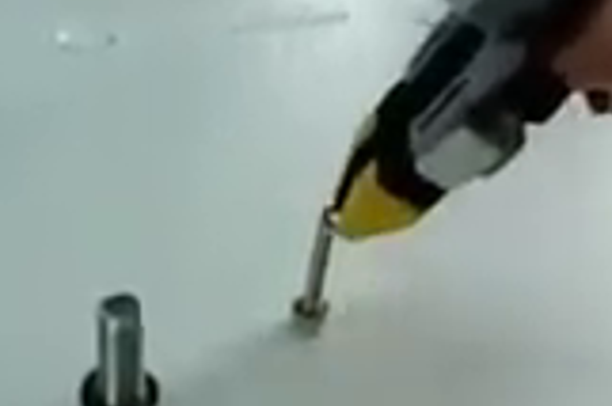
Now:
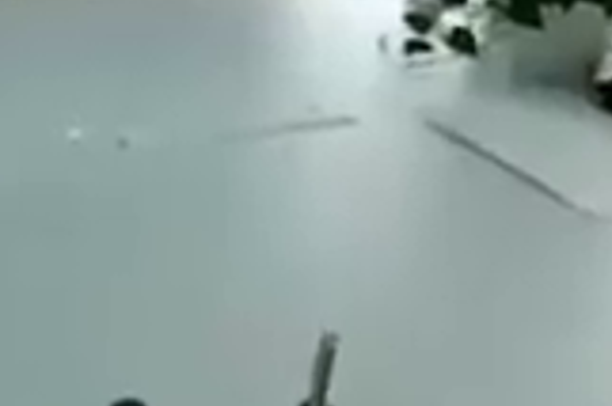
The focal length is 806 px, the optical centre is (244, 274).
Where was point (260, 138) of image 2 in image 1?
[248, 36]
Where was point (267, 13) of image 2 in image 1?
out of view
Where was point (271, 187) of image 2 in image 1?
[261, 84]
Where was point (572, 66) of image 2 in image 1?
out of view
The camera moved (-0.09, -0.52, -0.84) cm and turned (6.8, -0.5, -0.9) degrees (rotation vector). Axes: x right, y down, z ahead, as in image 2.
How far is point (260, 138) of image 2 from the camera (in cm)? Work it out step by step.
In image 1: (248, 36)
Lens distortion: too large to triangulate
Estimated depth ≈ 75.1 cm
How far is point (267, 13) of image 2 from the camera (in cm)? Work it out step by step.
In image 1: out of view, so can't triangulate
Estimated depth ≈ 117.1 cm
